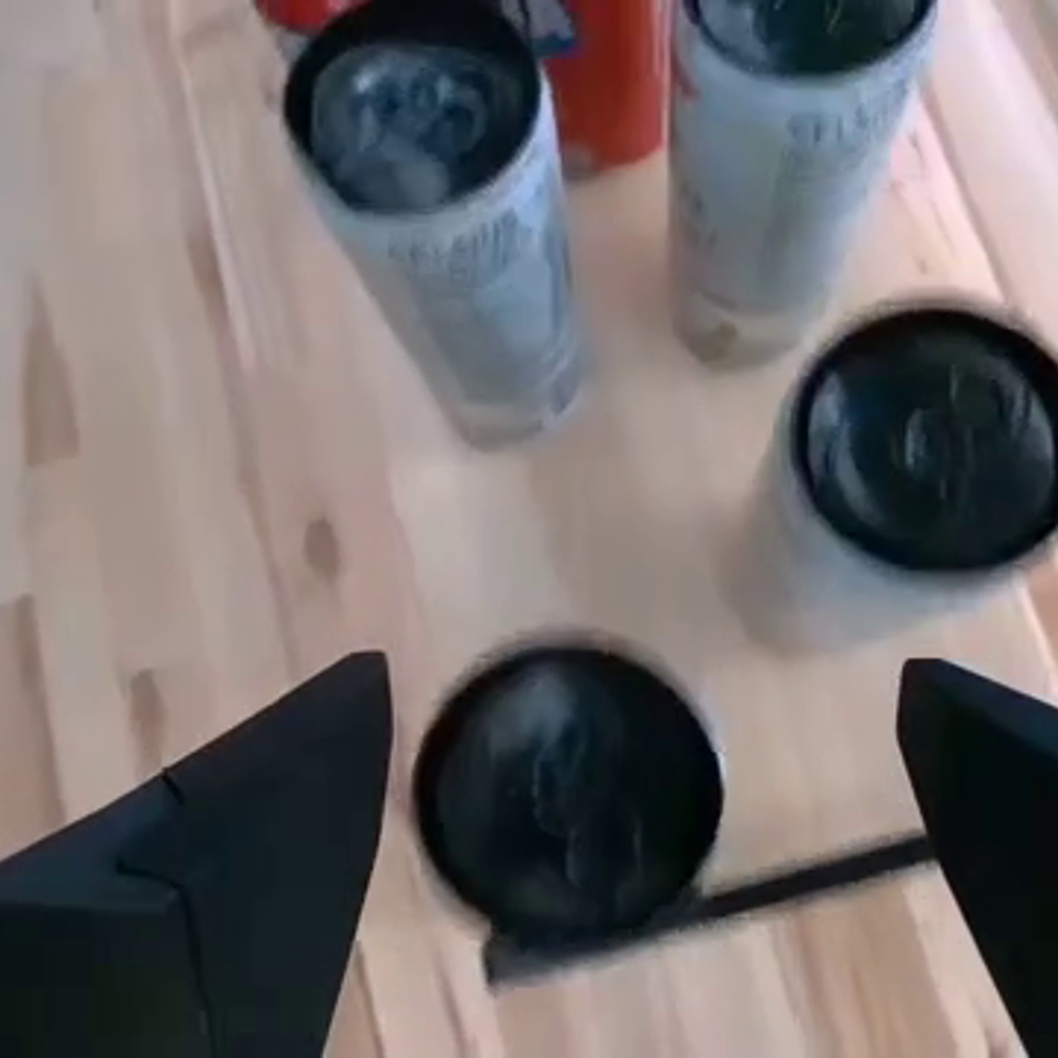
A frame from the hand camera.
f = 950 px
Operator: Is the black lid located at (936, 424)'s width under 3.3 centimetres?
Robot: No.
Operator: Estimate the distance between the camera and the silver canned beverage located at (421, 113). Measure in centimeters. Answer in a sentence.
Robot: I'd say 20 centimetres.
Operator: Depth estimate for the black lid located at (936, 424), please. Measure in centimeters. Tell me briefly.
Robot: 17 centimetres.
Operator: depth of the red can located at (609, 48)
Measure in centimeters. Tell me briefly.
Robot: Close to 29 centimetres.
